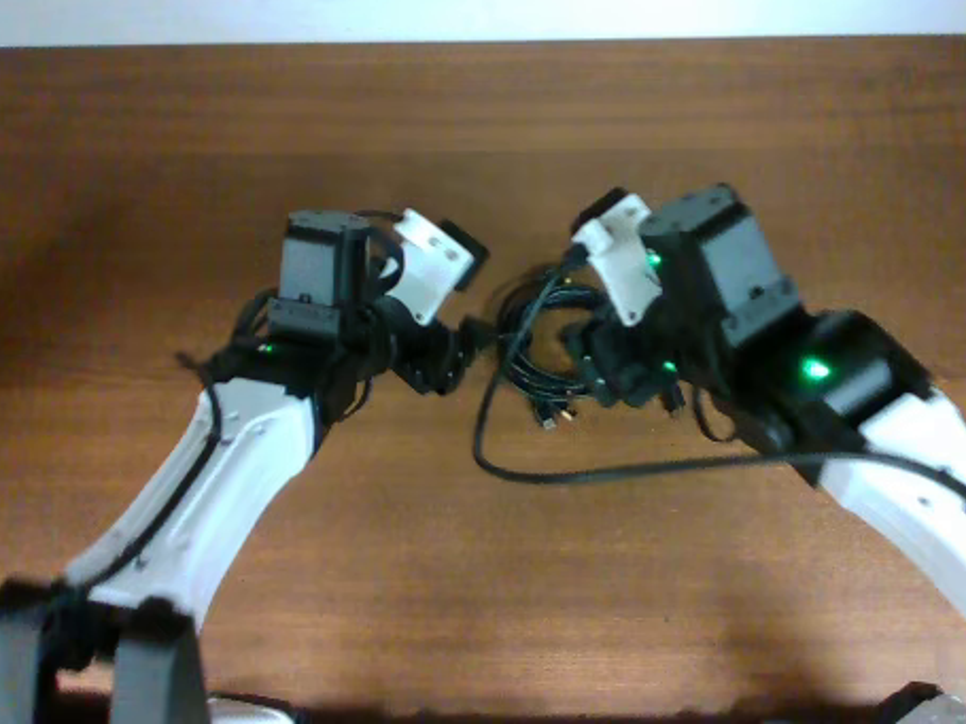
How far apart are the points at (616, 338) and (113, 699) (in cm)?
35.8
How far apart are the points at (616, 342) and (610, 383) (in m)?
0.045
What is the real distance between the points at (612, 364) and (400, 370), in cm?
20.7
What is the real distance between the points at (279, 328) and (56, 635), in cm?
25.2
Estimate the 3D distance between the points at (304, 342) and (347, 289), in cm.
4.6
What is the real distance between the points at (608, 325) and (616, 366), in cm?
2.9
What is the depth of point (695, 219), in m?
0.526
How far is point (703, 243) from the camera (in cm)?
50.4
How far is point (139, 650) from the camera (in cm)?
42.0
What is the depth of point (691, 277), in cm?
53.3
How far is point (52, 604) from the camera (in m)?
0.435
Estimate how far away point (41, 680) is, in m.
0.465
